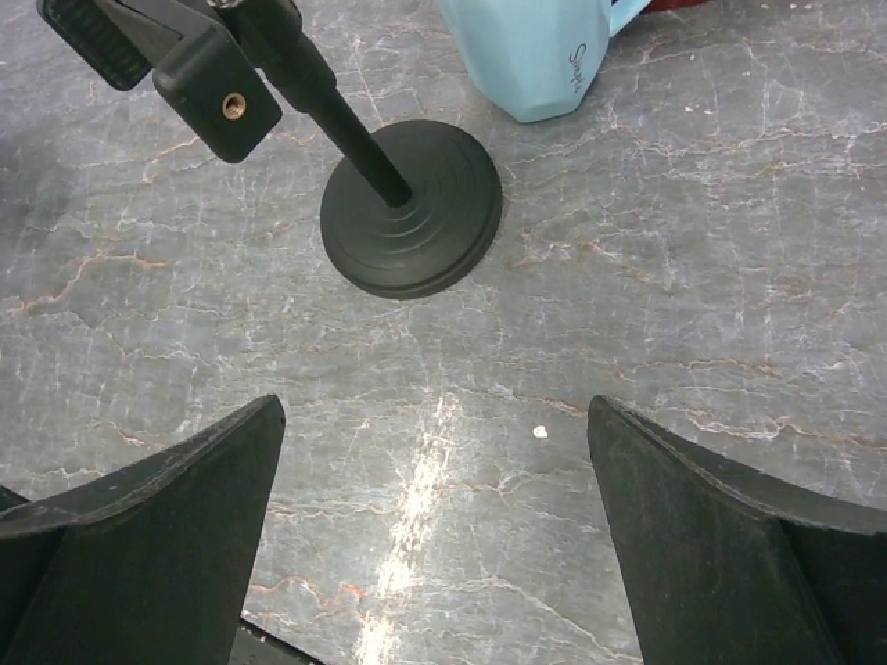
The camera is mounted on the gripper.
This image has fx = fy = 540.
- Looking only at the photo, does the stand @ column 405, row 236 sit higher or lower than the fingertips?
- Higher
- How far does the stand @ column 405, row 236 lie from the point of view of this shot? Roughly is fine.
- Approximately 308 millimetres
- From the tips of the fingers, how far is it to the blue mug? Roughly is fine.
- Approximately 186 millimetres
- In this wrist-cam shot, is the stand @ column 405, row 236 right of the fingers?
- No
